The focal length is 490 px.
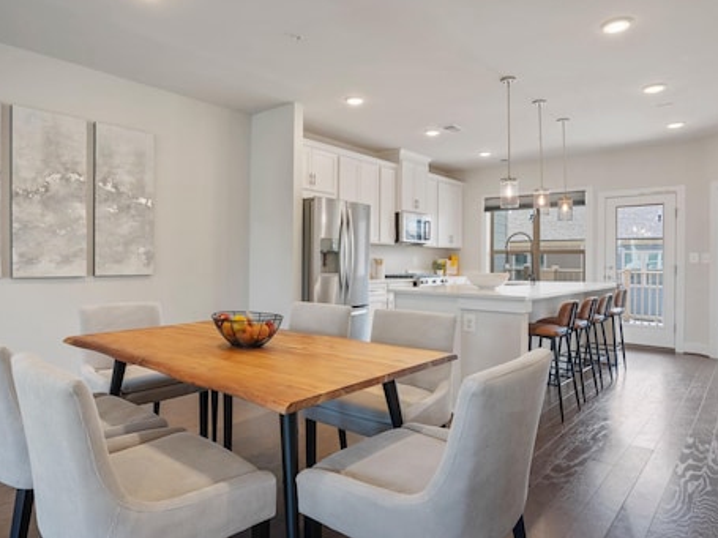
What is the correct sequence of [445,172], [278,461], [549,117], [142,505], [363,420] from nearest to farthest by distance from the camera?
[142,505], [363,420], [278,461], [549,117], [445,172]

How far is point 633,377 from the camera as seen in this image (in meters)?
4.68

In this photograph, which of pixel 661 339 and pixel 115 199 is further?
pixel 661 339

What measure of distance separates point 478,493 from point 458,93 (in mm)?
3729

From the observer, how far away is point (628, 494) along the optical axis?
92.5 inches

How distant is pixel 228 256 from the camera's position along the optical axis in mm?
4724

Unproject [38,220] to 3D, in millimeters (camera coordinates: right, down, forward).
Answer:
(-2262, -345, 3433)

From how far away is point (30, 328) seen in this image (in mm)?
3468

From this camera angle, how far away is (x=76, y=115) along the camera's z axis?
3651 millimetres

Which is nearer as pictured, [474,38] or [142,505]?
[142,505]

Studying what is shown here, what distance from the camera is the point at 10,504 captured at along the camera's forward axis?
7.02 feet

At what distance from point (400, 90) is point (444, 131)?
4.66 ft

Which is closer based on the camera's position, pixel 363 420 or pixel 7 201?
pixel 363 420

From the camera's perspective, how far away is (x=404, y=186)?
20.9 feet

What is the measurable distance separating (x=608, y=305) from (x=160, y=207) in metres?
4.20

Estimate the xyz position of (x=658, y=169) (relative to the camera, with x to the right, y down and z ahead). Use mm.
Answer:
(3650, -1213, 6124)

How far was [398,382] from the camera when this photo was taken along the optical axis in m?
2.41

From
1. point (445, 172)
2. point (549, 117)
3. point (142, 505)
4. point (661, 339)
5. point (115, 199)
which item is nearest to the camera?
point (142, 505)

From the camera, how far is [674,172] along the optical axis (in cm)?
602

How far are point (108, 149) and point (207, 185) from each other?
3.09 ft

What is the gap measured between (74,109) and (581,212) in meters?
6.01

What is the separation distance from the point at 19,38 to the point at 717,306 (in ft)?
23.0

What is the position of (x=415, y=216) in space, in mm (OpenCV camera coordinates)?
(742, -687, 6536)
